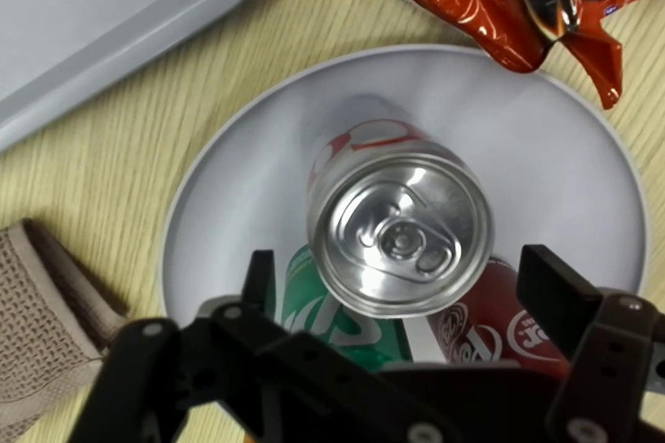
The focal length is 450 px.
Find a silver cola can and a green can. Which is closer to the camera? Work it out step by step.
Silver cola can: at (399, 217), depth ≈ 13.3 cm
Green can: at (370, 339), depth ≈ 16.6 cm
Depths: 13.3 < 16.6
Closer to the camera: silver cola can
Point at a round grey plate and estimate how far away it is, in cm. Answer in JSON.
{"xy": [532, 139], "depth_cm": 22.6}
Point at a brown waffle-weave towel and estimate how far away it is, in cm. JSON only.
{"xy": [16, 324], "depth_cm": 23.2}
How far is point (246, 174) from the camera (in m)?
0.232
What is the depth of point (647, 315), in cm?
10.6
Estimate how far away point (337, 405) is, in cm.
7.7
